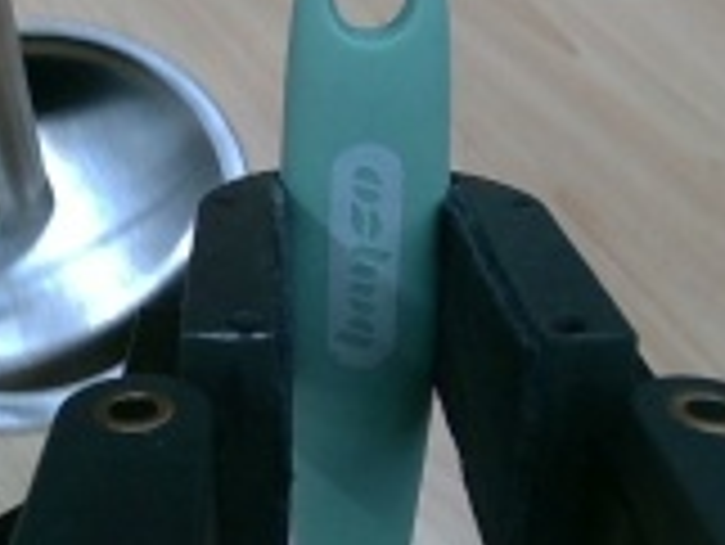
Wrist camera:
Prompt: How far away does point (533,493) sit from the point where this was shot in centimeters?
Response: 8.0

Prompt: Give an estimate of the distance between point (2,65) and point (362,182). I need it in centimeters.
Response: 16.7

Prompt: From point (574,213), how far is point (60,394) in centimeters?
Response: 18.3

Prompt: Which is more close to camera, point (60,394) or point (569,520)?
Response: point (569,520)

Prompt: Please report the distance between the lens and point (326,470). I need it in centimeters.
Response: 11.8

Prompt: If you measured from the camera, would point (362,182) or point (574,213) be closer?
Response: point (362,182)

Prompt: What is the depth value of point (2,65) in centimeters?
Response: 23.2

